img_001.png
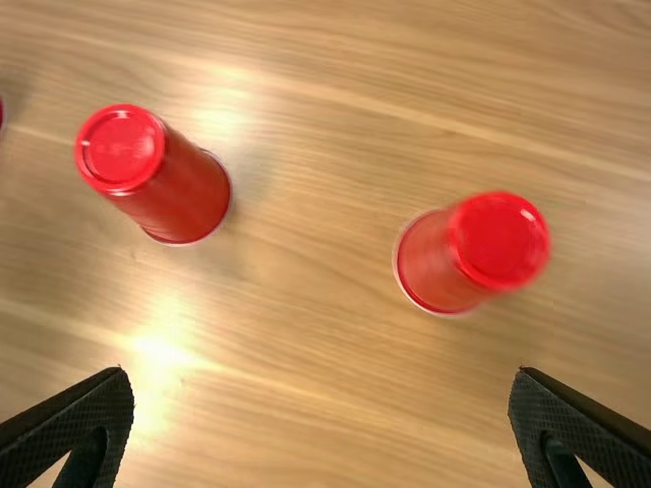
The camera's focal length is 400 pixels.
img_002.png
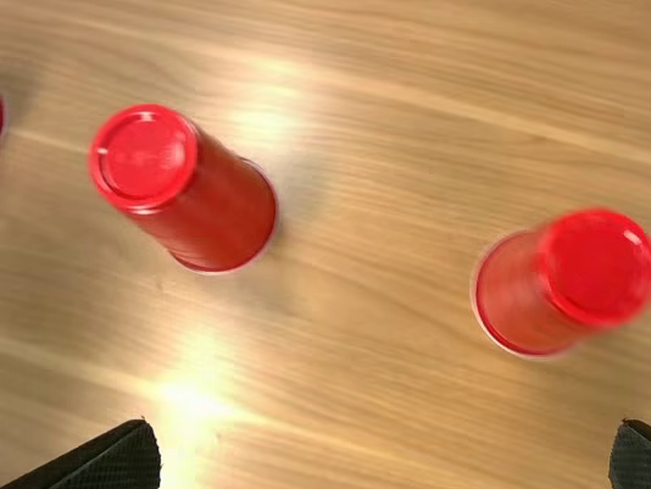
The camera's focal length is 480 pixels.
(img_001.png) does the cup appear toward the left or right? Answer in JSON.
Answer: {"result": "left"}
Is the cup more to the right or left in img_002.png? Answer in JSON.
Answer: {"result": "left"}
